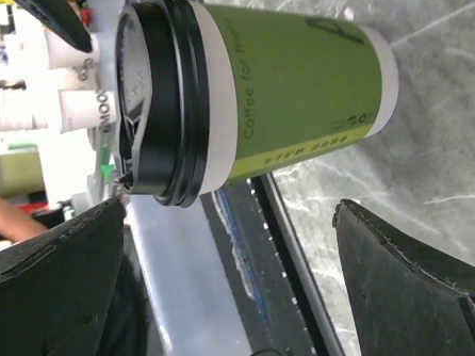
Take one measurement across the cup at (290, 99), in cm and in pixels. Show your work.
True size ≈ 13.0 cm
Opposite edges: (119, 99), (396, 99)
Size in the image = 396 − 119 = 277 px
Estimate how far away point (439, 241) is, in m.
0.20
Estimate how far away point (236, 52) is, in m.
0.15
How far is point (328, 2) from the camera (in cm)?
23.8
